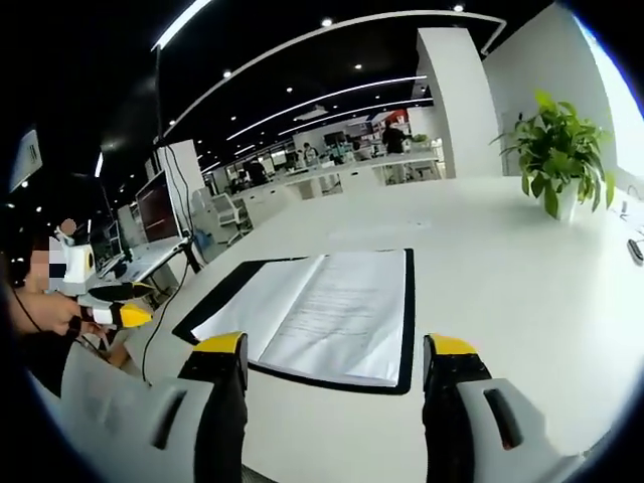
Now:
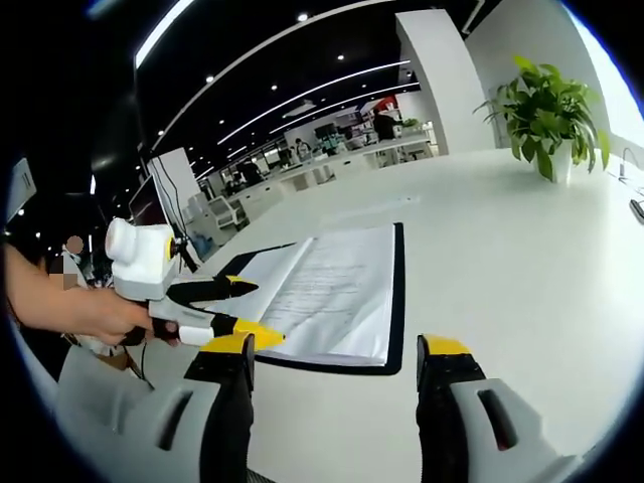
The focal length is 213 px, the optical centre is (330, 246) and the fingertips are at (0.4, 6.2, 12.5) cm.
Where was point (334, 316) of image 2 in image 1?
[349, 339]
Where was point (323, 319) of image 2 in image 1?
[339, 341]
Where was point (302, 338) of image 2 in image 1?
[318, 358]
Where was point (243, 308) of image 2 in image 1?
[253, 321]
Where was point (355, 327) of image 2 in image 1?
[371, 351]
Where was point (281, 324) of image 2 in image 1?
[296, 342]
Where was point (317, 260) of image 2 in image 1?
[330, 279]
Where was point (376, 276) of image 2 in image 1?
[389, 301]
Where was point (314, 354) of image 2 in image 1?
[331, 374]
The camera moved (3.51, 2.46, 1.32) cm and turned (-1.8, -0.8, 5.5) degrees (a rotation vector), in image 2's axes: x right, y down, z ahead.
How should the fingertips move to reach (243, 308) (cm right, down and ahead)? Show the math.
Same point in image 1: (253, 321)
Lens distortion: too large to triangulate
Estimated depth ≈ 33.7 cm
Right of the camera ≈ -15.2 cm
Down from the camera ≈ 10.9 cm
Offset = (right, down, depth) - fingertips = (-15.2, 10.9, 33.7) - (0.4, 6.2, 12.5) = (-15.6, 4.7, 21.2) cm
Between the fingers? no
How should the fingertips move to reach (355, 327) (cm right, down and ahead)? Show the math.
Same point in image 1: (371, 351)
Lens distortion: too large to triangulate
Estimated depth ≈ 21.4 cm
Right of the camera ≈ 2.7 cm
Down from the camera ≈ 8.7 cm
Offset = (right, down, depth) - fingertips = (2.7, 8.7, 21.4) - (0.4, 6.2, 12.5) = (2.3, 2.5, 8.9) cm
Between the fingers? no
